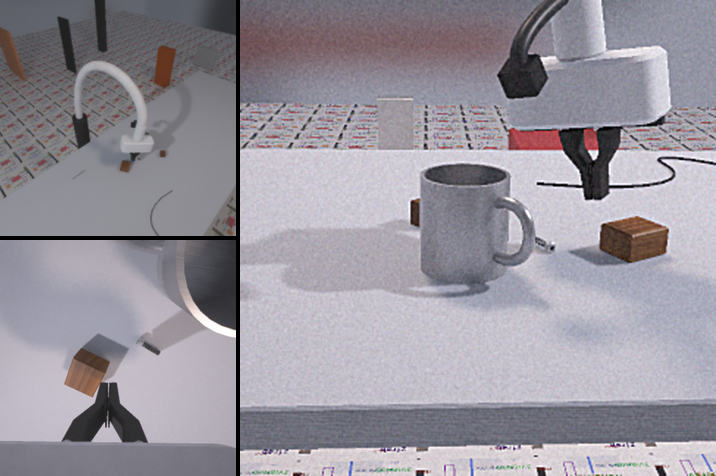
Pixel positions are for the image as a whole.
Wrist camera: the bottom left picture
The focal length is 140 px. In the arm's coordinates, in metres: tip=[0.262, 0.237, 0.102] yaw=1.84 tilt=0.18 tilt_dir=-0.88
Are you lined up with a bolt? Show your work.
Bolt: pixel (147, 346)
Where the gripper would land: (116, 365)
Gap right in the picture ≈ 0.035 m
Gap up in the picture ≈ 0.032 m
Picture right, in the arm's axes = (cos(yaw), sin(yaw)) = (cos(1.84), sin(1.84)) = (-0.266, 0.964)
Picture up, in the arm's axes = (-sin(yaw), cos(yaw)) = (-0.964, -0.266)
Move = gap right × picture right + gap up × picture up = 0.035 × (-0.266, 0.964) + 0.032 × (-0.964, -0.266) = (-0.040, 0.025) m
Target = tip + move = (0.262, 0.237) + (-0.040, 0.025) = (0.222, 0.262) m
Distance to move = √((-0.040)² + 0.025²) = 0.047 m
Lined up (within 0.02 m)? 0.047 ≥ 0.02, so no
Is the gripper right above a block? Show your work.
Block: pixel (86, 372)
Where the gripper would land: (116, 365)
Gap right in the picture ≈ -0.031 m
Gap up in the picture ≈ 0.004 m
Picture right, in the arm's axes = (cos(yaw), sin(yaw)) = (cos(1.84), sin(1.84)) = (-0.266, 0.964)
Picture up, in the arm's axes = (-sin(yaw), cos(yaw)) = (-0.964, -0.266)
Move = gap right × picture right + gap up × picture up = -0.031 × (-0.266, 0.964) + 0.004 × (-0.964, -0.266) = (0.004, -0.031) m
Target = tip + move = (0.262, 0.237) + (0.004, -0.031) = (0.266, 0.206) m
Distance to move = √(0.004² + (-0.031)²) = 0.031 m
Lined up (within 0.02 m)? 0.031 ≥ 0.02, so no
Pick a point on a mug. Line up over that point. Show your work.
Mug: pixel (216, 282)
Where the gripper would land: (116, 365)
Gap right in the picture ≈ 0.084 m
Gap up in the picture ≈ 0.093 m
Picture right, in the arm's axes = (cos(yaw), sin(yaw)) = (cos(1.84), sin(1.84)) = (-0.266, 0.964)
Picture up, in the arm's axes = (-sin(yaw), cos(yaw)) = (-0.964, -0.266)
Move = gap right × picture right + gap up × picture up = 0.084 × (-0.266, 0.964) + 0.093 × (-0.964, -0.266) = (-0.112, 0.056) m
Target = tip + move = (0.262, 0.237) + (-0.112, 0.056) = (0.150, 0.293) m
Distance to move = √((-0.112)² + 0.056²) = 0.125 m
Lined up to begin with (within 0.02 m)? 0.125 ≥ 0.02, so no
